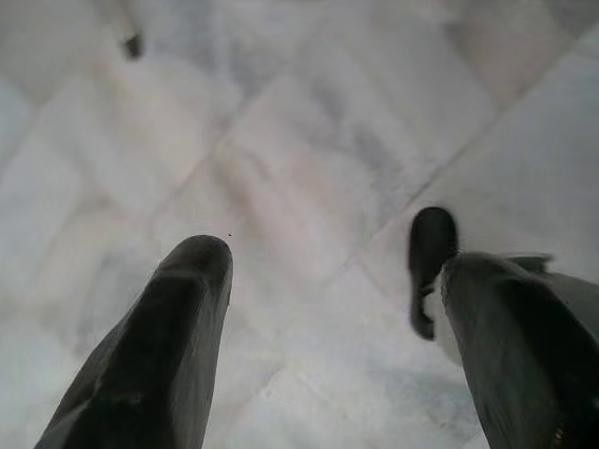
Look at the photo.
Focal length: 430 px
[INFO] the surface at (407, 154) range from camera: 63.8 cm.
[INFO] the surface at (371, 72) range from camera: 63.7 cm.
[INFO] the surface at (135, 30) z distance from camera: 69.6 cm.
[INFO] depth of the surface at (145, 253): 70.1 cm.
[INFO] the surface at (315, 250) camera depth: 66.6 cm.
